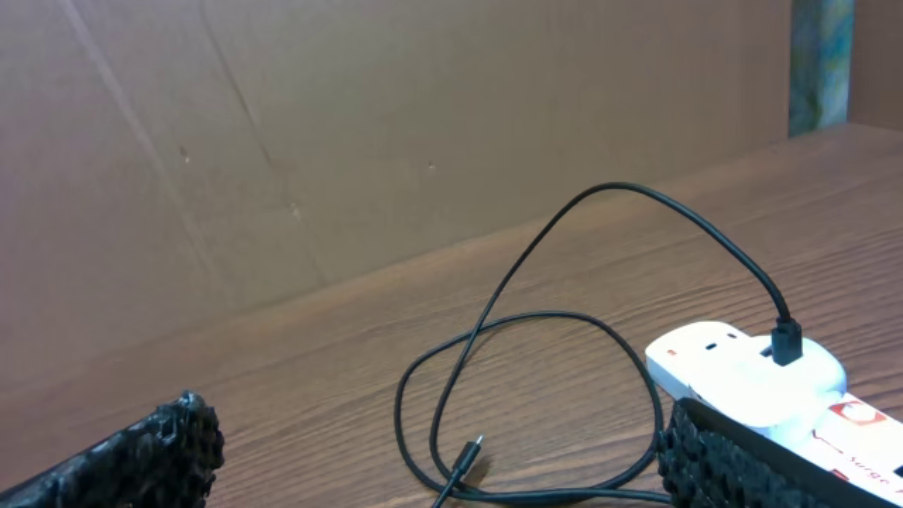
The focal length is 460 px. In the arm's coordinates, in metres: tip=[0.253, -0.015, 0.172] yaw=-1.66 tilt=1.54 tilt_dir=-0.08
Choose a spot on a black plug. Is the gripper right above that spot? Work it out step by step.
Black plug: at (786, 340)
Spot straight below the gripper: below the image
Gap right in the image ~ 0.145 m
Gap up in the image ~ 0.119 m
Image right, in the arm's axes = (cos(yaw), sin(yaw)) = (cos(-1.66), sin(-1.66)) = (-0.089, -0.996)
Image up, in the arm's axes = (-sin(yaw), cos(yaw)) = (0.996, -0.089)
Move = gap right * image right + gap up * image up = 0.145 * (-0.089, -0.996) + 0.119 * (0.996, -0.089) = (0.106, -0.155) m
Target = tip + move = (0.253, -0.015) + (0.106, -0.155) = (0.359, -0.170) m
Distance to move = sqrt(0.106**2 + (-0.155)**2) = 0.188 m
Lined up (within 0.02 m)? 0.188 >= 0.02, so no
